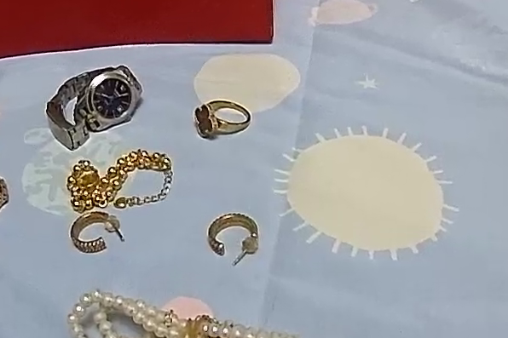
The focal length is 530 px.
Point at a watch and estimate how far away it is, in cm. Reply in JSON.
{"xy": [102, 98], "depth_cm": 22.3}
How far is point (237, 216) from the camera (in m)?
0.19
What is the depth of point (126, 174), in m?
0.21
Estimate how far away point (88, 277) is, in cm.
17.9
